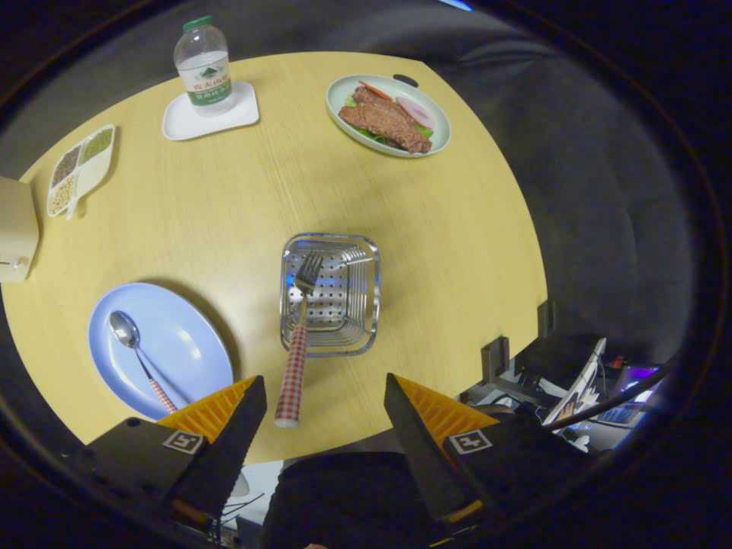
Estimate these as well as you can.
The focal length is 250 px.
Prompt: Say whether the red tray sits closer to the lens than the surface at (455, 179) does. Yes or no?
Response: I can't answer that: there isn't a red tray in the photo.

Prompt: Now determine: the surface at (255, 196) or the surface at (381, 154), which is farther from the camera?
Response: Farther: the surface at (381, 154)

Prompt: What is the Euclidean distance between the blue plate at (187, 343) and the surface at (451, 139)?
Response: Approximately 529 mm.

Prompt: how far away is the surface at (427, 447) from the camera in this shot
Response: The depth is 71 mm.

